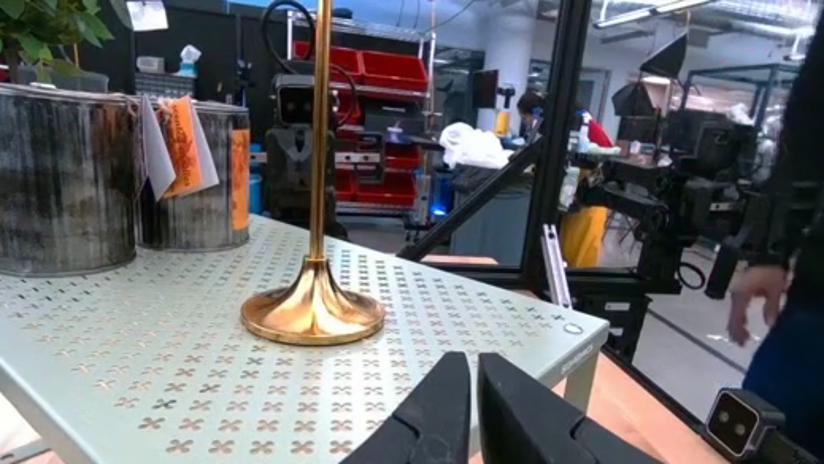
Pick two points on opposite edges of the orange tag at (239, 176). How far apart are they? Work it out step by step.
Real size ≈ 6.5 cm
Opposite edges: (239, 131), (239, 229)
Apparent size = 229 − 131 = 98 px
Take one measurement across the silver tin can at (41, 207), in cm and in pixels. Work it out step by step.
Real size ≈ 9.2 cm
Opposite edges: (41, 88), (41, 275)
Apparent size = 275 − 88 = 187 px
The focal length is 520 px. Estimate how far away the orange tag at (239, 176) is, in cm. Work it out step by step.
Depth = focal length × real size ÷ apparent size = 520 × 6.5 ÷ 98 = 34.5 cm
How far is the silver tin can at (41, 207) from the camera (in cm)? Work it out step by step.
Depth = focal length × real size ÷ apparent size = 520 × 9.2 ÷ 187 = 25.6 cm
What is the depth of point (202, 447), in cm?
14.6
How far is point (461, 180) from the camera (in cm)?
312.1
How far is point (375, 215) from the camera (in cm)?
515.1
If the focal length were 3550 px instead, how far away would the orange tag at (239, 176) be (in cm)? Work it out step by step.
Depth = focal length × real size ÷ apparent size = 3550 × 6.5 ÷ 98 = 235.5 cm
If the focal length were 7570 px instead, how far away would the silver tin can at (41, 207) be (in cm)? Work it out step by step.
Depth = focal length × real size ÷ apparent size = 7570 × 9.2 ÷ 187 = 372.4 cm
